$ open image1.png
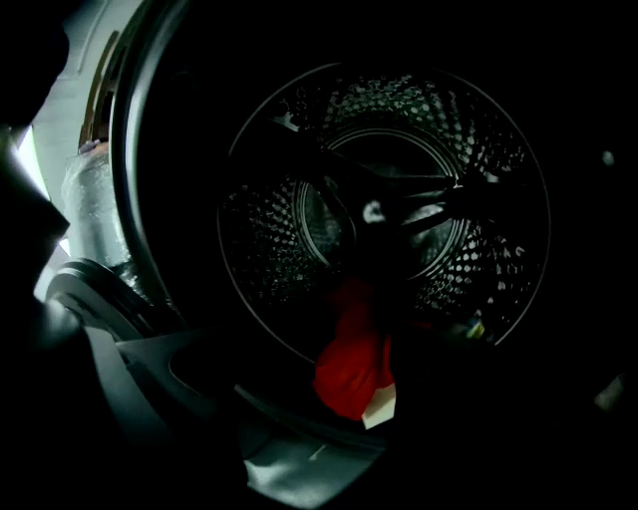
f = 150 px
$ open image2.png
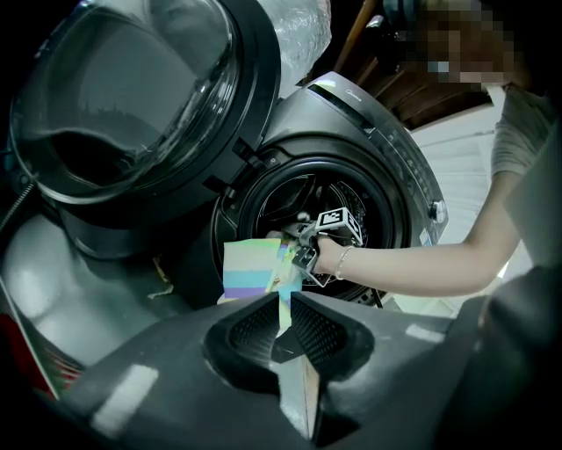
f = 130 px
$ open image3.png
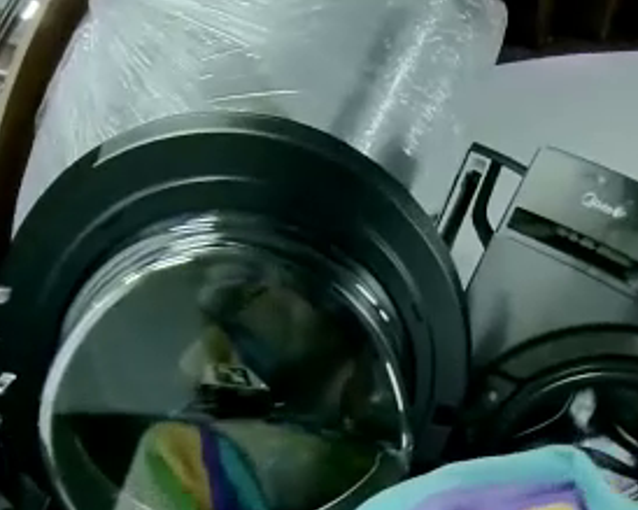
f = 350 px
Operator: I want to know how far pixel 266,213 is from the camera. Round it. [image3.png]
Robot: 29 cm
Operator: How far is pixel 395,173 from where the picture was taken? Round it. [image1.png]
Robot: 36 cm
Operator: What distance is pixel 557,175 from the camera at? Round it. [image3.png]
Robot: 38 cm
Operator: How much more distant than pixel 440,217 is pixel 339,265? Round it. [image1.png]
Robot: 19 cm
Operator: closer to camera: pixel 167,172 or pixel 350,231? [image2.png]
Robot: Pixel 167,172
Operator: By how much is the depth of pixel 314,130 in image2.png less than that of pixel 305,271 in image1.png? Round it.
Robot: 27 cm
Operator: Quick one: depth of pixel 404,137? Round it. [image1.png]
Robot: 32 cm
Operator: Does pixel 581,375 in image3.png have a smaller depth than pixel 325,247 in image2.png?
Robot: No
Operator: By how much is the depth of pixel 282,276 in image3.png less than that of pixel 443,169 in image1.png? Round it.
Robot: 5 cm
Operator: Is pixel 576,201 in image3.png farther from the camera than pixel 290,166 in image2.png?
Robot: Yes
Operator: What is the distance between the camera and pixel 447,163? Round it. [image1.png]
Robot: 30 cm
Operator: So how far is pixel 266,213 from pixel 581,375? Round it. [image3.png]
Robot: 37 cm
